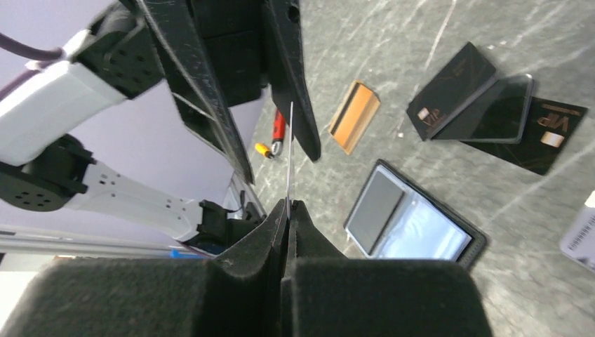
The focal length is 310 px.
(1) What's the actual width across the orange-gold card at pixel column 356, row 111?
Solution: 8.8 cm
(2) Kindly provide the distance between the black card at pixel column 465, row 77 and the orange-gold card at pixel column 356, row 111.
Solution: 16.2 cm
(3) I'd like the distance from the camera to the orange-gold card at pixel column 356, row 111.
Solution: 42.8 cm
